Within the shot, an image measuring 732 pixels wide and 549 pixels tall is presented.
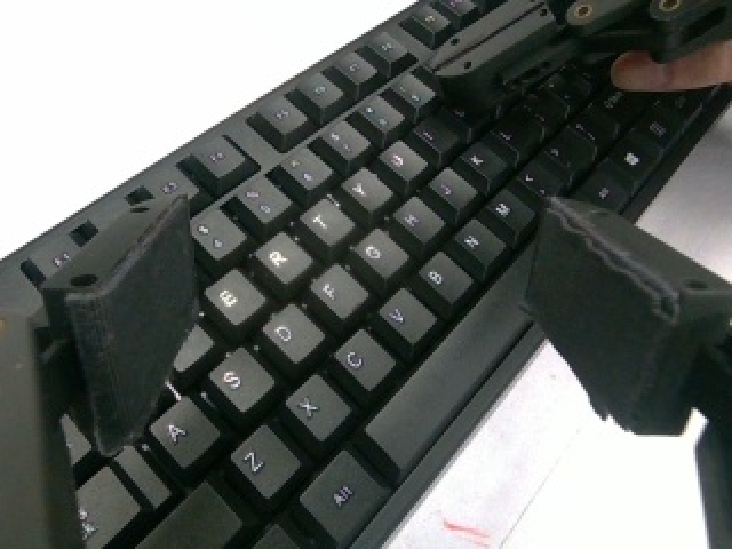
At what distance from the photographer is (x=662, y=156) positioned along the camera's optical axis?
0.671ft

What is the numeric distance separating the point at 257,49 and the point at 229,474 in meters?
0.178

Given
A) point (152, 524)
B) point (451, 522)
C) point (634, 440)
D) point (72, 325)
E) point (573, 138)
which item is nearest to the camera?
point (72, 325)

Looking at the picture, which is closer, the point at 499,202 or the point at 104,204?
the point at 104,204

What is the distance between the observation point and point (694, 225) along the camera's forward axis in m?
0.216

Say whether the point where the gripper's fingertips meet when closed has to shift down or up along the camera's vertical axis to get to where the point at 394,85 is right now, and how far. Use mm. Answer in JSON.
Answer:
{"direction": "up", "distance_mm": 67}

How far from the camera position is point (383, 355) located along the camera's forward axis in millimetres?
141

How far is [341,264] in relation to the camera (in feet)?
0.506

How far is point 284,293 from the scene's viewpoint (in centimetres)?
14.4

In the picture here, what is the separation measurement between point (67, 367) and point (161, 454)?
2.29 inches

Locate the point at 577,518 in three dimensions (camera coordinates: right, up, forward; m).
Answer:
(0.062, -0.072, 0.151)

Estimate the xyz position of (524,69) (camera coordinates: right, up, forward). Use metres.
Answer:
(0.053, 0.069, 0.172)

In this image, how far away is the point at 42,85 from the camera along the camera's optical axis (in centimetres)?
18.4

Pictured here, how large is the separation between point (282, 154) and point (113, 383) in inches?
4.44

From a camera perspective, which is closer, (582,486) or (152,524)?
(152,524)

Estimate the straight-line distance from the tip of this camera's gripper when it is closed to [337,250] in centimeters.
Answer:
4.7

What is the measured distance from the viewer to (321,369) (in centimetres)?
13.9

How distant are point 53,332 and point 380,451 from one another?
87 millimetres

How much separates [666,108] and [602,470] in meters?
0.152

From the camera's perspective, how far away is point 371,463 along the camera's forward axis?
0.433ft

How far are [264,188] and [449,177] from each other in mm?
64

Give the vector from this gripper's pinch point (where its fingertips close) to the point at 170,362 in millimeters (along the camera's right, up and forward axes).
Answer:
(-35, -22, -13)

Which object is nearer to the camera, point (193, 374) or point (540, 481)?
point (193, 374)

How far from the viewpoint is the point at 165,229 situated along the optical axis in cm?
9.1

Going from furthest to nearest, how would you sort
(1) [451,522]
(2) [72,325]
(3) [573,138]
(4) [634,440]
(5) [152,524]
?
(3) [573,138] → (4) [634,440] → (1) [451,522] → (5) [152,524] → (2) [72,325]

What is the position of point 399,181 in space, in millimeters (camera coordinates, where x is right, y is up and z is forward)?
(11, 31, 170)

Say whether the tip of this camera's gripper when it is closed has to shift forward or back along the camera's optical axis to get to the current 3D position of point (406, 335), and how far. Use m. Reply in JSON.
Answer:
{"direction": "forward", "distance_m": 0.037}
